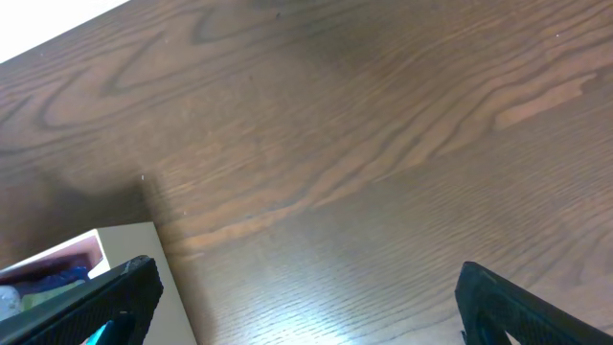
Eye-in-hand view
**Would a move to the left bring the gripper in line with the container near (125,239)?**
yes

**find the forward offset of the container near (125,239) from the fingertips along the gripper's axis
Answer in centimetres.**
Roughly 19.1 cm ahead of the tips.

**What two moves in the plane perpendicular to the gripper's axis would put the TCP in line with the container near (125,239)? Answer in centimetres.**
It's 18.7 cm to the left and 12.8 cm down.

